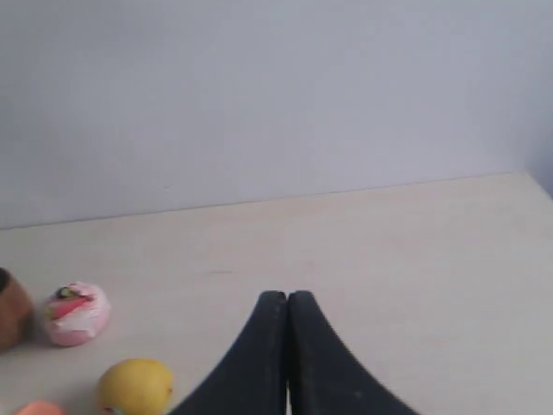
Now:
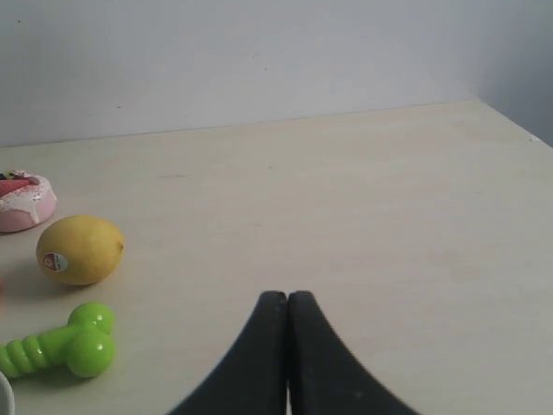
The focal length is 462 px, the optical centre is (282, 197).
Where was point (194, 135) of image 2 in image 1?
[234, 216]
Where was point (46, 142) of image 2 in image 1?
[95, 220]
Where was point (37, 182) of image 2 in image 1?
[93, 298]
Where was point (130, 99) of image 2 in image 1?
[174, 183]
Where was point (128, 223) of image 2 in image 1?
[174, 340]
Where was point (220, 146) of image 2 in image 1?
[258, 232]
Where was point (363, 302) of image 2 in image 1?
out of view
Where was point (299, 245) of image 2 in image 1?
hidden
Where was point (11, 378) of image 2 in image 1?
out of view
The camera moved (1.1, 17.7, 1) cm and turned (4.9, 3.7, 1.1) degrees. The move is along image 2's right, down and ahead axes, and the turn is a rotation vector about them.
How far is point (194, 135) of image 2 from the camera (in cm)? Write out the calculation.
Same point in image 1: (234, 216)
Lens distortion: small
Without the rotation = (234, 216) rotated by (-4.9, -3.7, -1.1) degrees = (204, 257)
Shift in y = 257 − 135 = 122 px
Pixels from centre = 257 − 197 = 60 px
Depth = (focal length × move down − pixels from centre × move ahead) ÷ shift = (462 × 17.7 − 60 × 1) ÷ 122 = (8177.4 − 60) ÷ 122 = 8117.4 ÷ 122 = 66.5 cm
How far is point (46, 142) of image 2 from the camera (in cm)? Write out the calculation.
Same point in image 1: (95, 220)
Lens distortion: small
Without the rotation = (95, 220) rotated by (-4.9, -3.7, -1.1) degrees = (58, 265)
Shift in y = 265 − 142 = 123 px
Pixels from centre = 265 − 197 = 68 px
Depth = (focal length × move down − pixels from centre × move ahead) ÷ shift = (462 × 17.7 − 68 × 1) ÷ 123 = (8177.4 − 68) ÷ 123 = 8109.4 ÷ 123 = 65.9 cm
